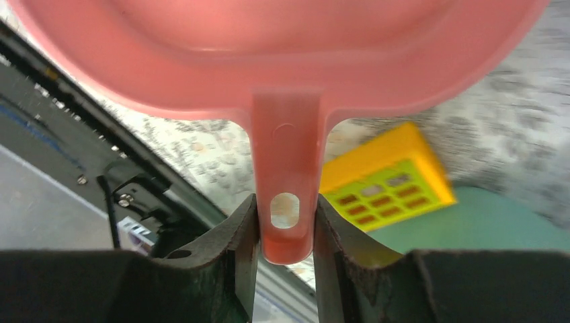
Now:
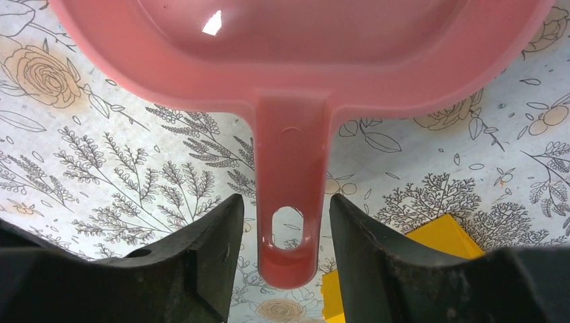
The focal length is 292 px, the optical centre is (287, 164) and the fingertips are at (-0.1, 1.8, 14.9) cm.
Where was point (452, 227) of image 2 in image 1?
[411, 136]
